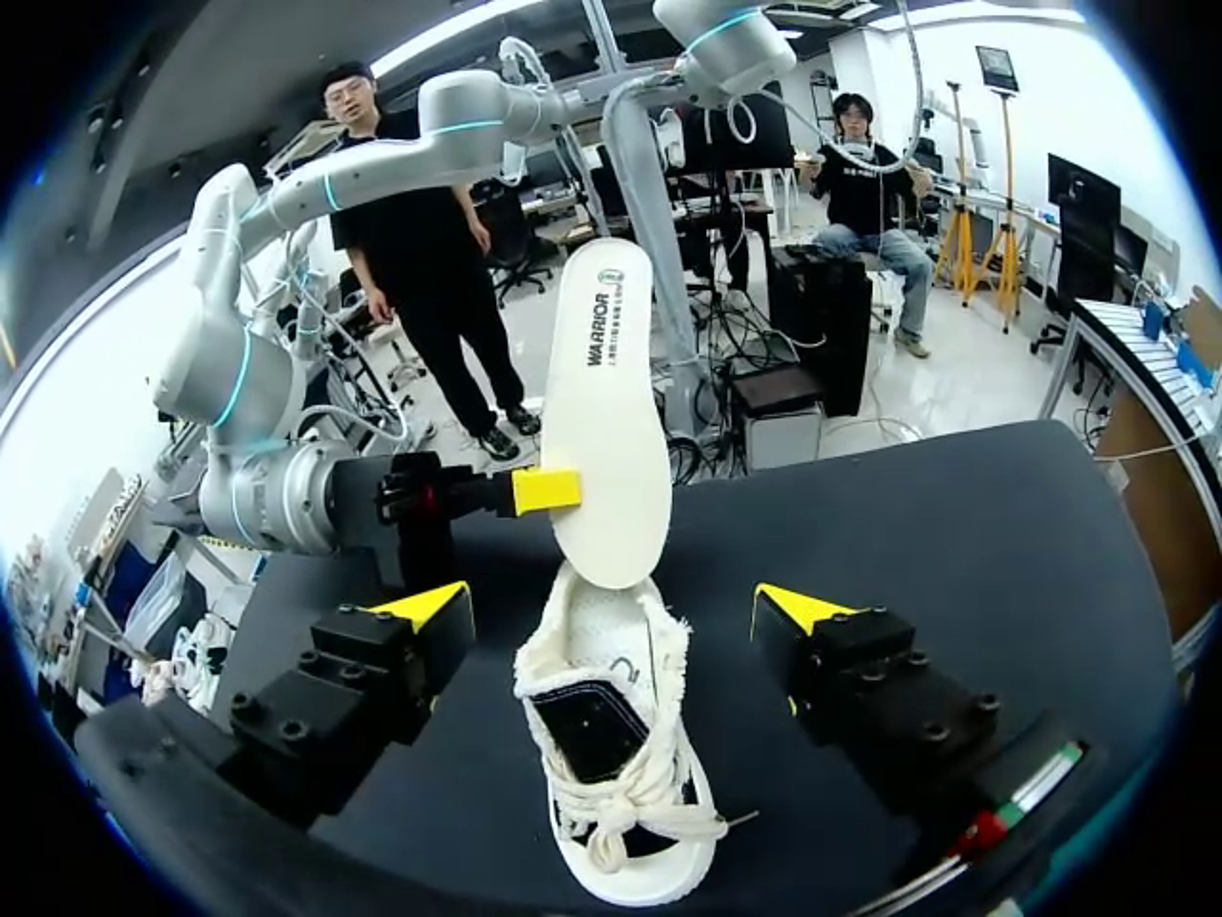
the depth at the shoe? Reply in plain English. Estimated at 153 mm.
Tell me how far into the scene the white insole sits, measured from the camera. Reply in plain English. It's roughly 246 mm from the lens.
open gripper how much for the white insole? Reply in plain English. roughly 70 mm
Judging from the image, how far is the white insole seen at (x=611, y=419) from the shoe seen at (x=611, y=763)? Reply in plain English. Somewhere around 195 mm.
